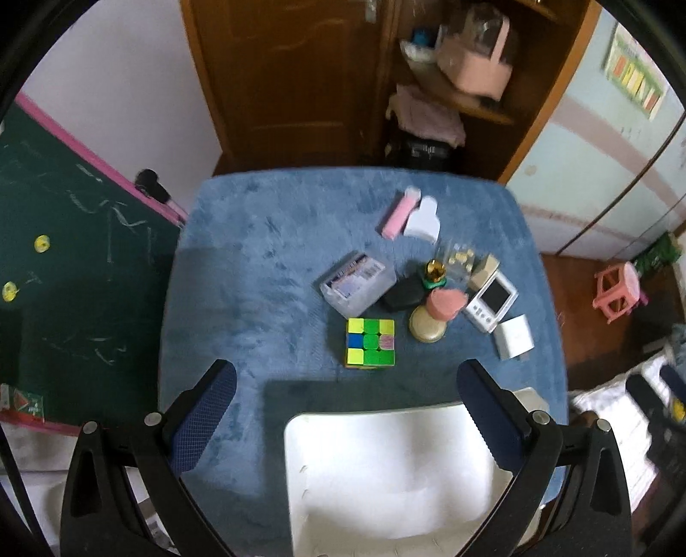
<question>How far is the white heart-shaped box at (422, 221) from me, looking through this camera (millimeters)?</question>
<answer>approx. 389 millimeters</answer>
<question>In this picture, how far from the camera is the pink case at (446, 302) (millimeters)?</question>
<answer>approx. 334 millimeters</answer>
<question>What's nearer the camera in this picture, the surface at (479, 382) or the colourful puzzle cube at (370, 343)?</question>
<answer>the surface at (479, 382)</answer>
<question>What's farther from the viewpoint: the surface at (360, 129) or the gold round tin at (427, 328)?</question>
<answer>the surface at (360, 129)</answer>
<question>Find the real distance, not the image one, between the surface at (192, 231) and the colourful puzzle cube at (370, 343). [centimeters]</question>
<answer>approx. 33.9 centimeters</answer>
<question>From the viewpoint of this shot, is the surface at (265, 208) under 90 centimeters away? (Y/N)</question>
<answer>Y</answer>
